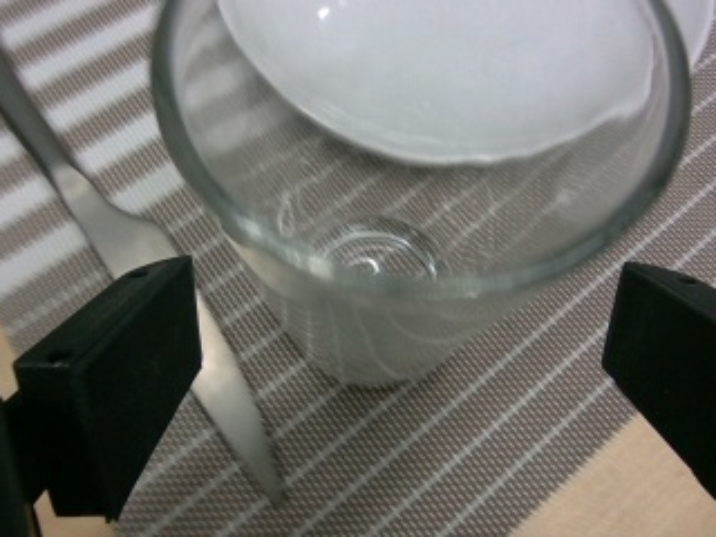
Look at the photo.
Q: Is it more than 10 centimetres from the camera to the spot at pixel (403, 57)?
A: Yes
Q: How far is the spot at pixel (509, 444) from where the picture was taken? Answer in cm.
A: 14.6 centimetres
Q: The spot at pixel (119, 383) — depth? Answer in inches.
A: 2.8 inches
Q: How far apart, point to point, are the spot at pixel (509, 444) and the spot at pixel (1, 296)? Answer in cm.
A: 16.7 centimetres
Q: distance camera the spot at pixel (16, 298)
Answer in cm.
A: 15.5 centimetres
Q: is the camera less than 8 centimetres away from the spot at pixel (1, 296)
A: No
